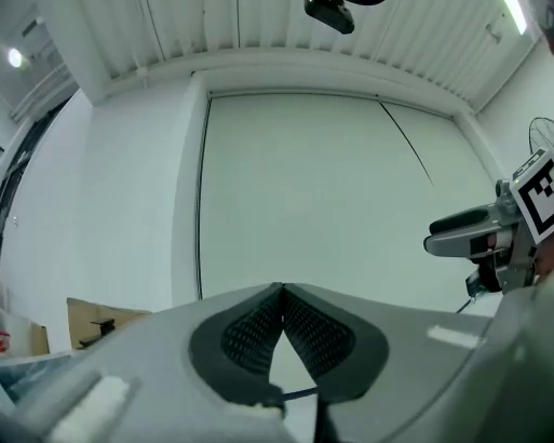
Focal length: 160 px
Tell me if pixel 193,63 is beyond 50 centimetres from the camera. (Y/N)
Y

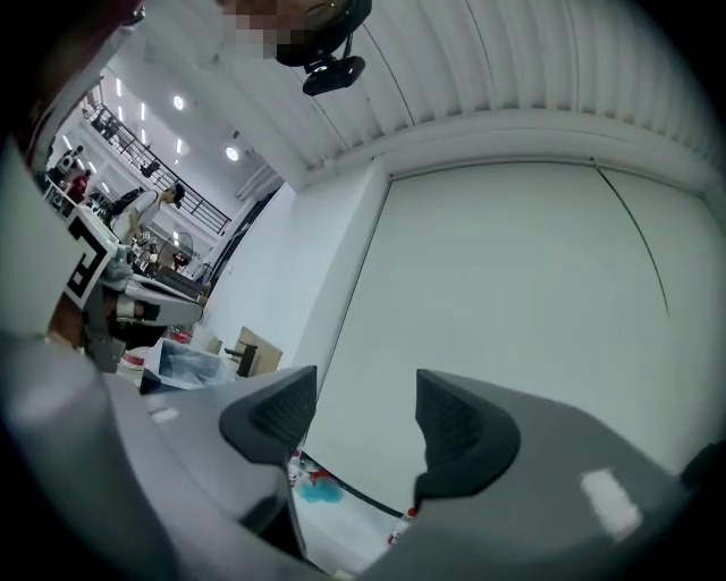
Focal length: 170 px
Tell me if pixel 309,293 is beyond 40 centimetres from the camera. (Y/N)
Y

